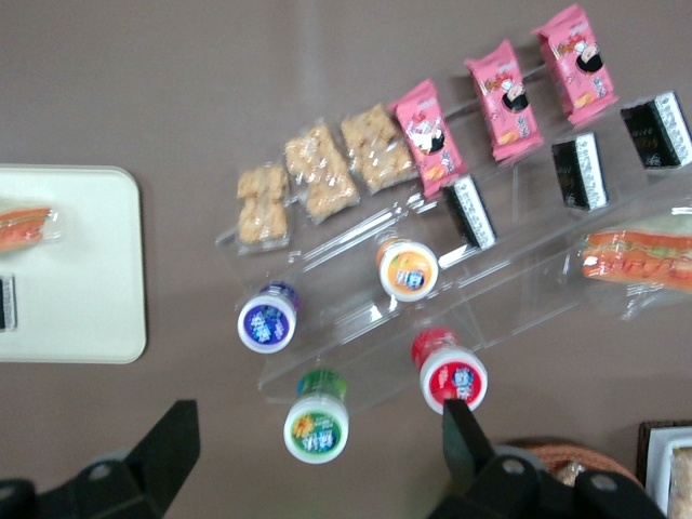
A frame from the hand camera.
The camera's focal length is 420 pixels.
The surface at (319, 163) or the green gum seen at (316, 426), which one's closer? Answer: green gum seen at (316, 426)
what is distance between the surface at (168, 316) and the surface at (319, 163)
Answer in inches. Just the number. Answer: 11.8
What's the range from the camera to the surface at (163, 214)? Answer in inches. Just the number. Answer: 22.1
What distance separates the surface at (498, 123) from the camera? Answer in inches. Just the number. Answer: 19.1
What is the distance between the camera and the surface at (409, 24)? Answer in inches. Just the number. Answer: 20.8
distance from camera to the surface at (209, 140)? Answer in inches. Just the number. Answer: 21.6
